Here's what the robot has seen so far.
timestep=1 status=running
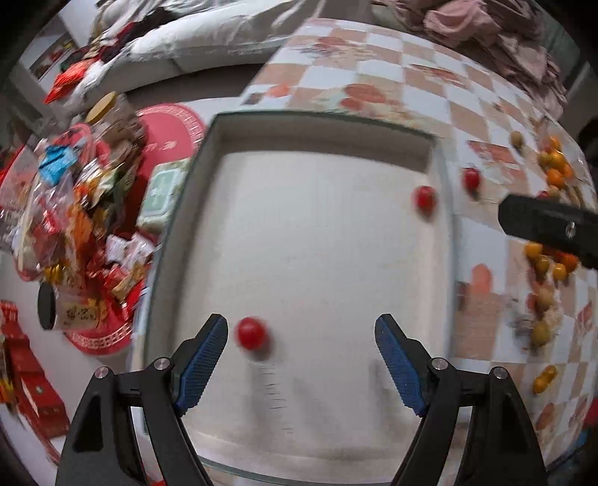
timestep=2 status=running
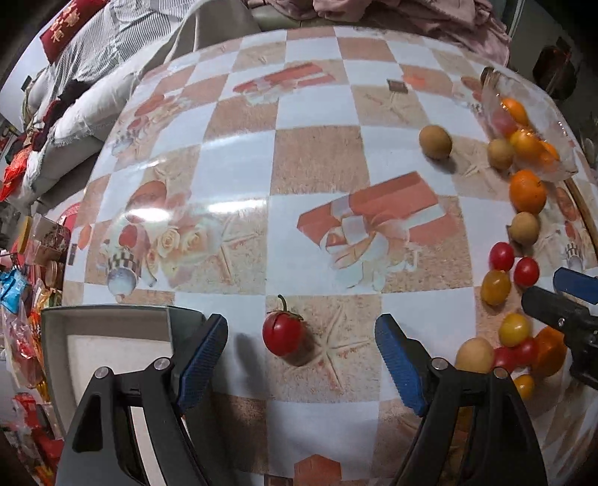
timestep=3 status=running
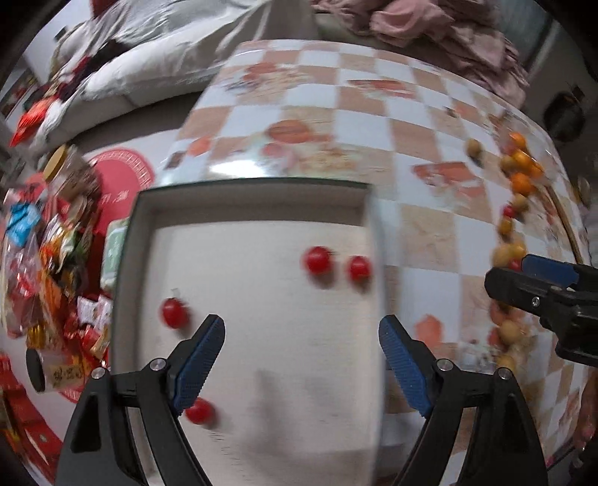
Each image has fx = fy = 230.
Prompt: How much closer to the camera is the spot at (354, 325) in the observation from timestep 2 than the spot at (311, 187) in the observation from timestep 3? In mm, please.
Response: 54 mm

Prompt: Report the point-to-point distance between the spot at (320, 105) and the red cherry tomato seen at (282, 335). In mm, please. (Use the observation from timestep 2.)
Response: about 179 mm

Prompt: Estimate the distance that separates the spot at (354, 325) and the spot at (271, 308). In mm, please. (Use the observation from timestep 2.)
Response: about 48 mm

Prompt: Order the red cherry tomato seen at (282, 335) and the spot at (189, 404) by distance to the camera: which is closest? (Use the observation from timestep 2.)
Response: the spot at (189, 404)

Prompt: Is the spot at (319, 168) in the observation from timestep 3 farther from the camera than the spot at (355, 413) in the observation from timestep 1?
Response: yes

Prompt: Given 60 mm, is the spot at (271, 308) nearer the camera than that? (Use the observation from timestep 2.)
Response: no

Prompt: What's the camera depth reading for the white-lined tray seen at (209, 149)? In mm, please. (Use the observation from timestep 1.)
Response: about 177 mm

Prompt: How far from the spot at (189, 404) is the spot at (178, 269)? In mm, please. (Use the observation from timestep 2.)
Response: about 102 mm

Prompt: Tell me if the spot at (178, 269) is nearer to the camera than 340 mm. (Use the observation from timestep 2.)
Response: yes

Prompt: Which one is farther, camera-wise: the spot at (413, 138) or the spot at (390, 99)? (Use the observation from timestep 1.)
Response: the spot at (390, 99)

